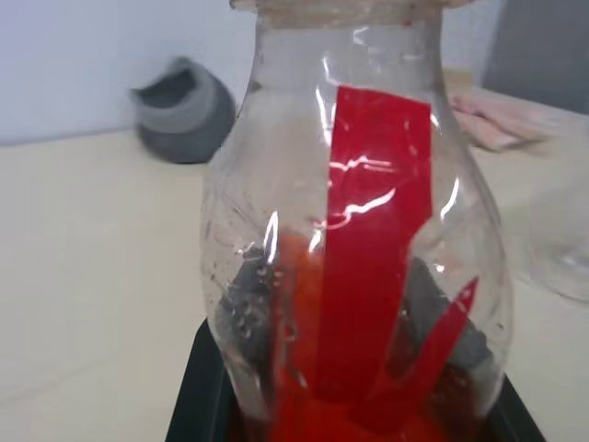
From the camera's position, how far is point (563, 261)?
0.28 meters

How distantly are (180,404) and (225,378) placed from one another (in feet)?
0.04

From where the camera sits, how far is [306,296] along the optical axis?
0.08 m

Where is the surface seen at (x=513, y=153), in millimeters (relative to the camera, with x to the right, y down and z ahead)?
(284, -91, 464)

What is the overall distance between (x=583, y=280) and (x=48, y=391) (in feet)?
1.14

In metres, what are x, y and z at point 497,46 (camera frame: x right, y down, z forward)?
(0.468, -0.407, 0.820)

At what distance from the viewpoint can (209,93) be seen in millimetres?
376

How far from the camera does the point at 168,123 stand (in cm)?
36.8

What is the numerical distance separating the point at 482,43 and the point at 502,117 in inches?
19.12

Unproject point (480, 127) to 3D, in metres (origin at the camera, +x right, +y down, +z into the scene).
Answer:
(0.245, -0.126, 0.470)

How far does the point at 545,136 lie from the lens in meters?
0.50

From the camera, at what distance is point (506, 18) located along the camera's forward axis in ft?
2.59

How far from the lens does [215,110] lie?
0.38 metres

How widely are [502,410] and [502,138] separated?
0.49 m

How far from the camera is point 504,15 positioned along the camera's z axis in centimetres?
79.0

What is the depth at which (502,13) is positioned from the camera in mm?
794

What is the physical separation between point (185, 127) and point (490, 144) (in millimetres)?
377

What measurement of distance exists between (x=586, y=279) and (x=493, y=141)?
0.834 feet
